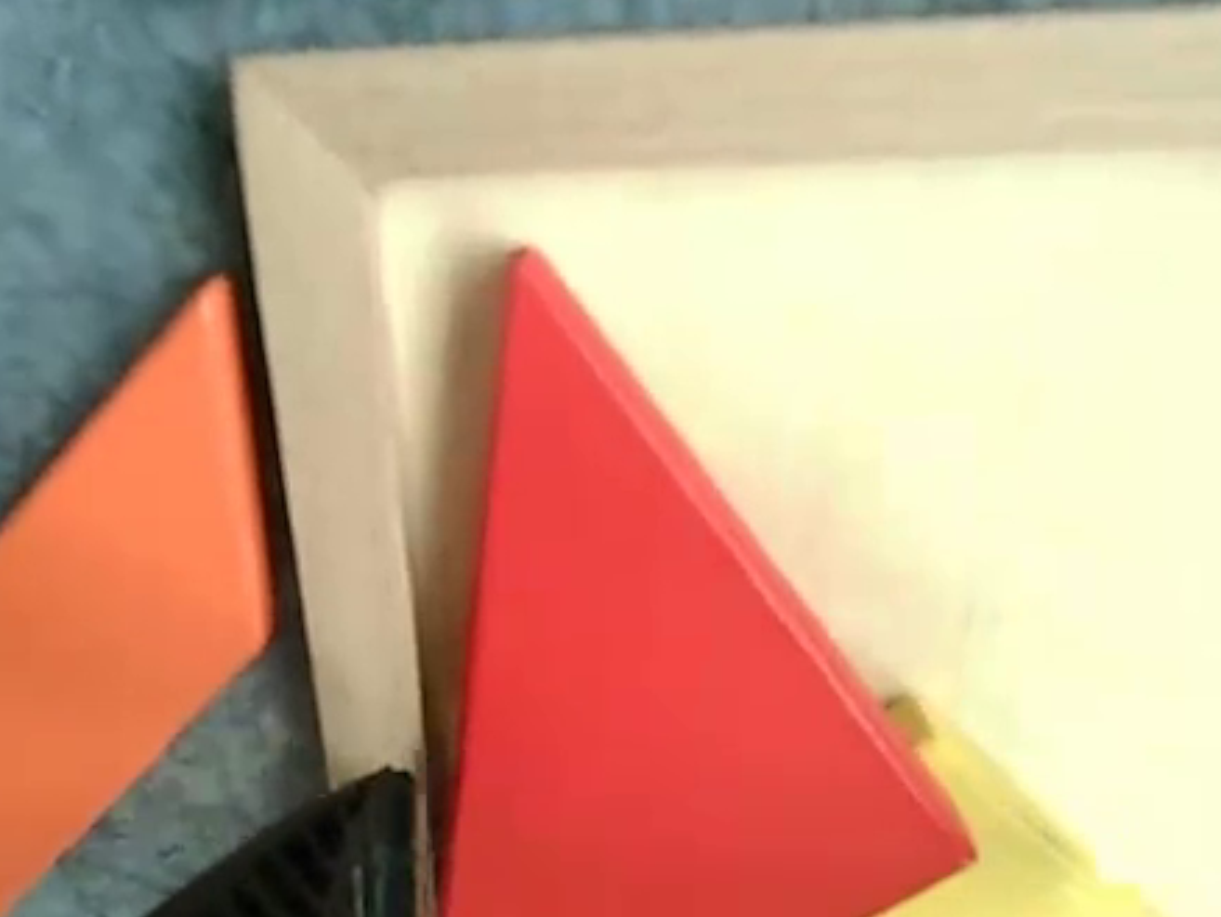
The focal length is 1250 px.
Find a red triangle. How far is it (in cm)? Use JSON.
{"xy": [689, 795], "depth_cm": 11.4}
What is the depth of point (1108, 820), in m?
0.132
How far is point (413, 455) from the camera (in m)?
0.116
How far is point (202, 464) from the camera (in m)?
0.111
